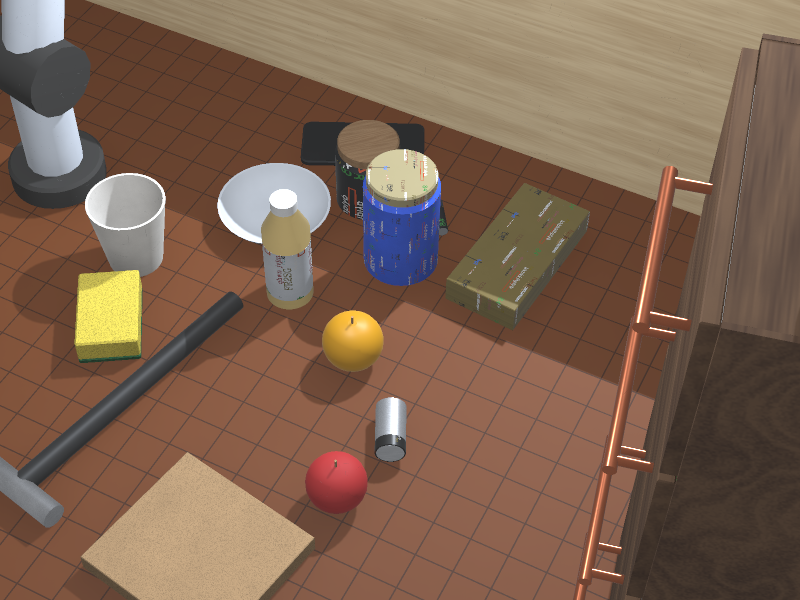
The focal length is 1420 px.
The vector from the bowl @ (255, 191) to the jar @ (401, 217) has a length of 0.26 m.
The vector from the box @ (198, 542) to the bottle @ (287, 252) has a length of 0.34 m.
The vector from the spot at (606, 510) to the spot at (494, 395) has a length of 0.18 m.
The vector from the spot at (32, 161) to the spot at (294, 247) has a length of 0.38 m.
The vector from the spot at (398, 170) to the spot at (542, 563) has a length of 0.46 m.
